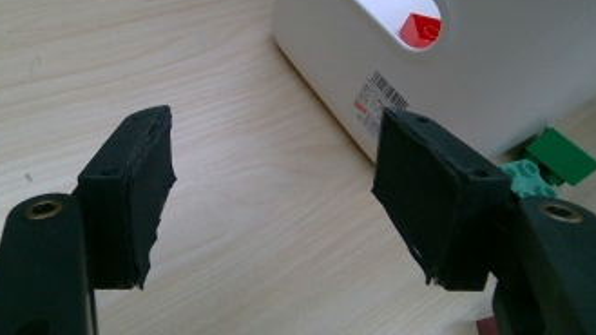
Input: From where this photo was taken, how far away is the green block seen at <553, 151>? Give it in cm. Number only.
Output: 23.5
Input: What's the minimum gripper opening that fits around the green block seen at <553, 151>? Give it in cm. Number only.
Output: 2.0
